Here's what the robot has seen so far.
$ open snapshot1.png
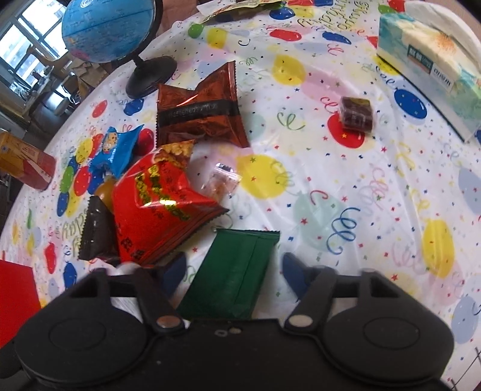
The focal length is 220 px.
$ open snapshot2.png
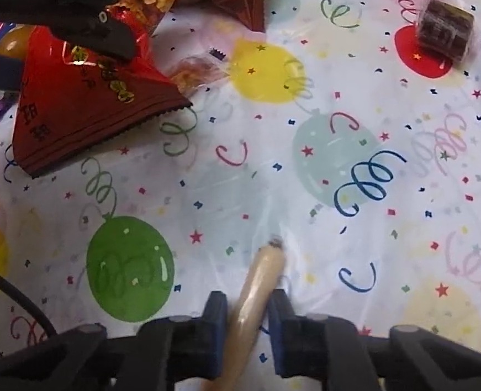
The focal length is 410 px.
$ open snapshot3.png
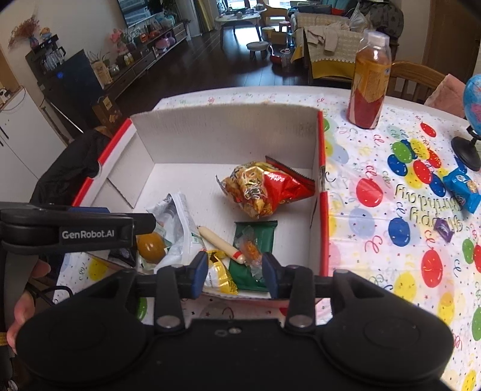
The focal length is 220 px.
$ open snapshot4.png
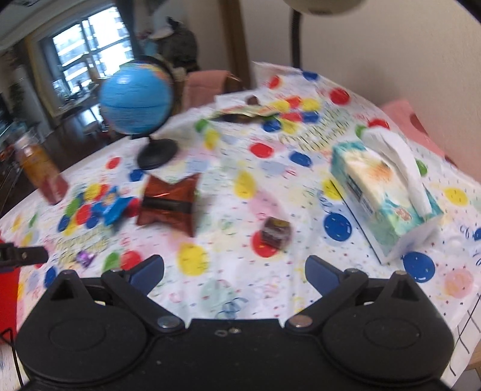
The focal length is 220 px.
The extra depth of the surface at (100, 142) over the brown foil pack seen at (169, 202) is 204 centimetres.
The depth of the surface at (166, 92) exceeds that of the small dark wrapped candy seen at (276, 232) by 9 centimetres.
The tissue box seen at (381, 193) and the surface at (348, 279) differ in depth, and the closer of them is the surface at (348, 279).
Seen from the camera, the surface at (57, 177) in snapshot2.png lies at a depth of 21 centimetres.
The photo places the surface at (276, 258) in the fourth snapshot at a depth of 27 centimetres.
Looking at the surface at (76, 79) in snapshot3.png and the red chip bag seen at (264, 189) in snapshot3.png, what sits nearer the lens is the red chip bag seen at (264, 189) in snapshot3.png.
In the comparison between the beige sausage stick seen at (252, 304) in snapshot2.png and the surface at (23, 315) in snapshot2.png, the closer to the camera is the beige sausage stick seen at (252, 304) in snapshot2.png.
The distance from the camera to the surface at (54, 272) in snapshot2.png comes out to 19 centimetres.
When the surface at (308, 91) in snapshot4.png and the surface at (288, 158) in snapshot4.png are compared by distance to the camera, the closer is the surface at (288, 158) in snapshot4.png.
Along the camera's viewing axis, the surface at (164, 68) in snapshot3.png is 263 centimetres out.
